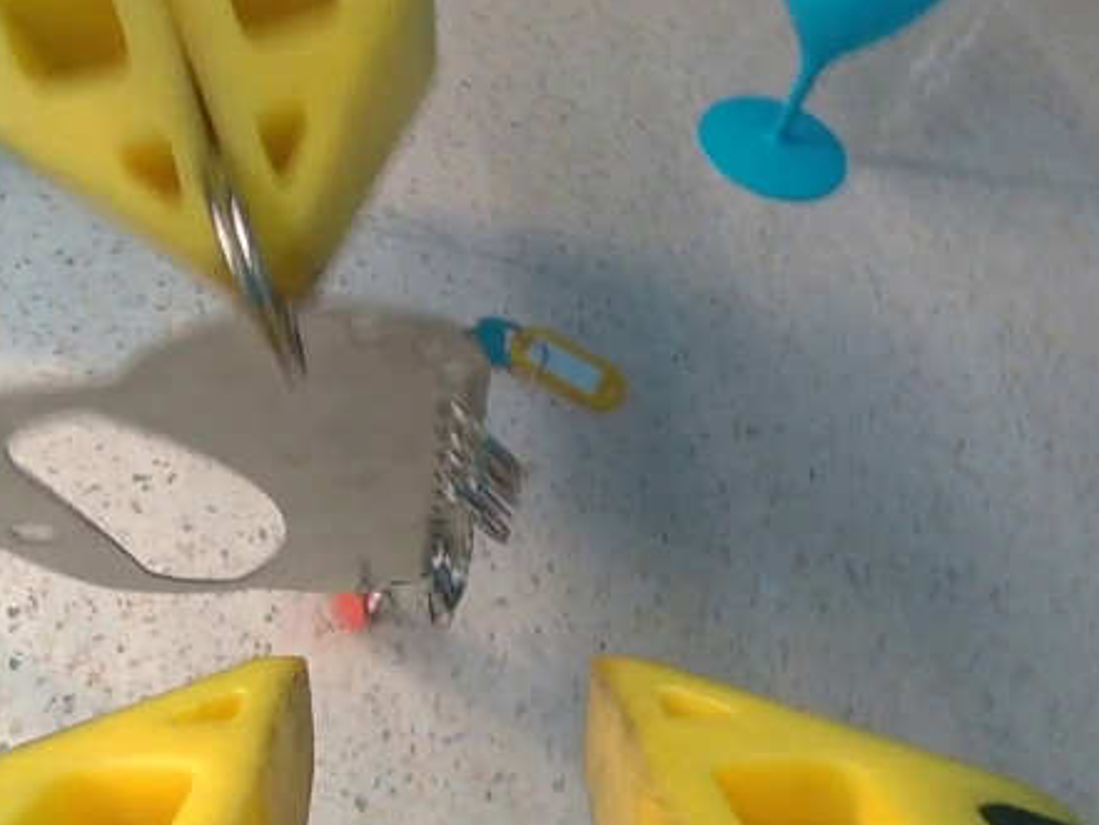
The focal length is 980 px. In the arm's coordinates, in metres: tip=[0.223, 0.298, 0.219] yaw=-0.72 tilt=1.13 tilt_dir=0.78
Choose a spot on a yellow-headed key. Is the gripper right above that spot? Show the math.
Yellow-headed key: at (554, 365)
Spot straight below the gripper: below the image
Gap right in the image ≈ 0.074 m
Gap up in the image ≈ 0.201 m
Image right, in the arm's axes = (cos(yaw), sin(yaw)) = (cos(-0.72), sin(-0.72)) = (0.752, -0.659)
Image up, in the arm's axes = (-sin(yaw), cos(yaw)) = (0.659, 0.752)
Move = gap right × image right + gap up × image up = 0.074 × (0.752, -0.659) + 0.201 × (0.659, 0.752) = (0.188, 0.102) m
Target = tip + move = (0.223, 0.298) + (0.188, 0.102) = (0.411, 0.400) m
Length of the move = √(0.188² + 0.102²) = 0.214 m
Lined up (within 0.02 m)? 0.214 ≥ 0.02, so no
